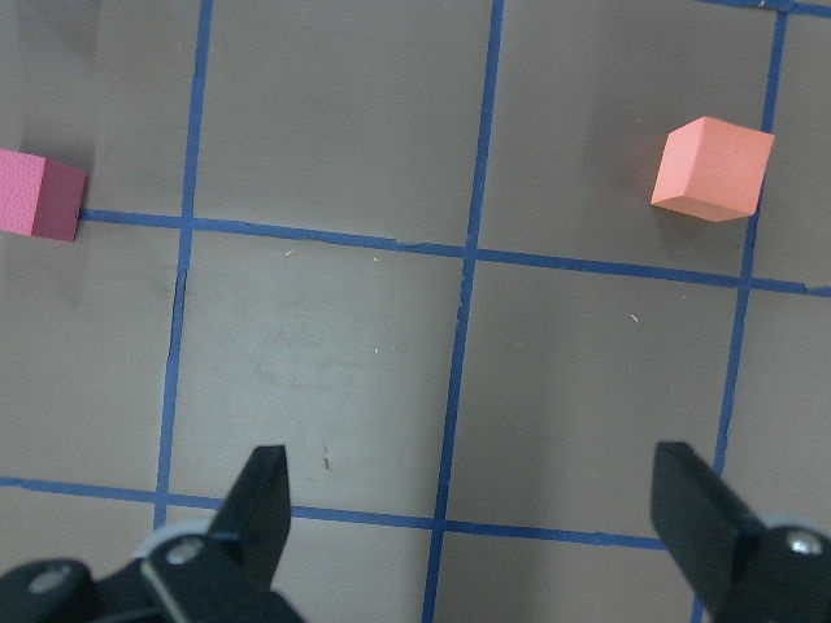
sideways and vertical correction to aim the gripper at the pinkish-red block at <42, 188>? left: 30.4 cm, then up: 6.7 cm
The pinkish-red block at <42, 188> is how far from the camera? about 45.0 cm
